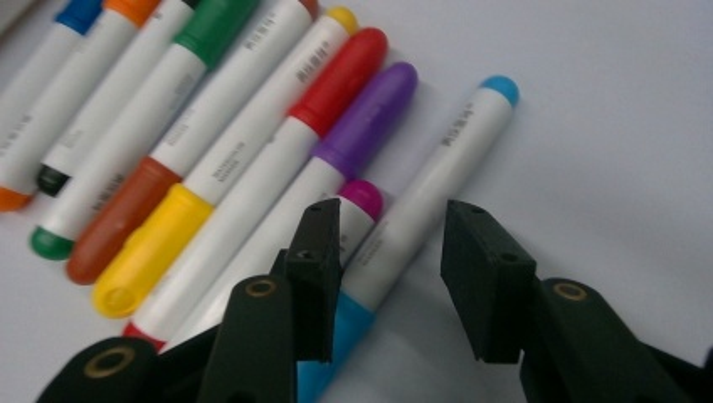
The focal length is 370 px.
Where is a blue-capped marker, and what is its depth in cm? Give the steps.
Pixel: (409, 222)
Endpoints: (380, 224), (417, 249)
Apparent size = sqrt((417 - 380)^2 + (249 - 224)^2) = 45 px
Actual size ≈ 1.4 cm
Distance = focal length * actual size / apparent size = 370 * 1.4 / 45 = 11.5 cm
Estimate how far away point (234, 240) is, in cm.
11.9
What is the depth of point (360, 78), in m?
0.13
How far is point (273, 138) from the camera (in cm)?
12.8
